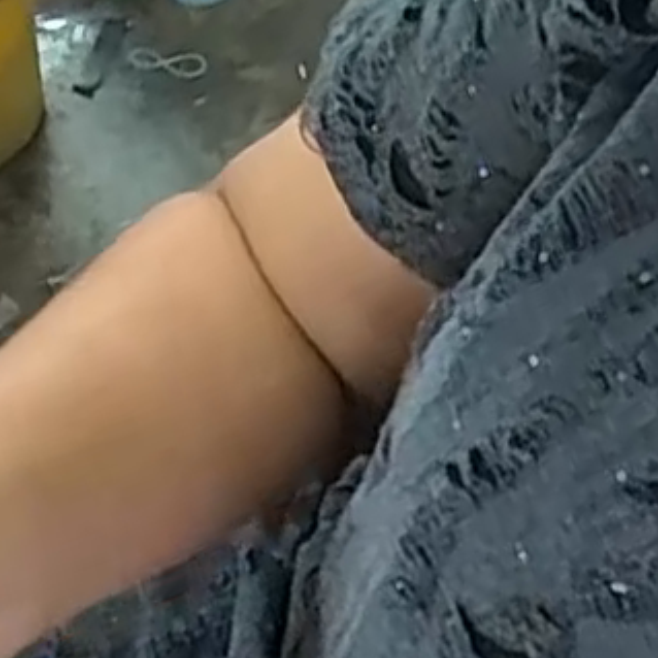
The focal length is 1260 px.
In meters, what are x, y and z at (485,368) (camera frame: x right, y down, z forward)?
(0.031, 0.008, 0.255)

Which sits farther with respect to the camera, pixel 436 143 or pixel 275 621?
pixel 275 621

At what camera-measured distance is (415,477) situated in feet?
0.889

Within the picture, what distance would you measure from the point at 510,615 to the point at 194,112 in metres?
1.207

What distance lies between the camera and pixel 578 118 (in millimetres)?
254

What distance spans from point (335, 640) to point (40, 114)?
109.5cm

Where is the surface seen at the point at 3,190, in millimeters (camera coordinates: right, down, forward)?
(-342, -145, 1301)

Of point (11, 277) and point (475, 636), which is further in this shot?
point (11, 277)

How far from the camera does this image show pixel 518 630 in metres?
0.250

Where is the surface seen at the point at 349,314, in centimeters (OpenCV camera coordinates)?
(0.6, -0.4, 35.6)

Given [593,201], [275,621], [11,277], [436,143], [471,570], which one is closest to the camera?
[593,201]

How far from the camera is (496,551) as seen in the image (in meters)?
0.251

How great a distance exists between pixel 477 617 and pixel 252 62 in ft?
4.104

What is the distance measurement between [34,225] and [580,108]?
1.090 meters

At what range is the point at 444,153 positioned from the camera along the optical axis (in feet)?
0.966

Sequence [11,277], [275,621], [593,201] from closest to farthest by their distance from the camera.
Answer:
[593,201] → [275,621] → [11,277]

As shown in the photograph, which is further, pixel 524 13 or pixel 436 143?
pixel 436 143

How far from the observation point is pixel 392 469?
0.283 meters

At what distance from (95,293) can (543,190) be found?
14.0cm

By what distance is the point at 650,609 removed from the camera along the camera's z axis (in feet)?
0.766

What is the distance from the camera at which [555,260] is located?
0.786 ft

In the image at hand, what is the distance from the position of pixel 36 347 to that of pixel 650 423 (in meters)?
0.158

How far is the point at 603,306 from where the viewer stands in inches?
9.34
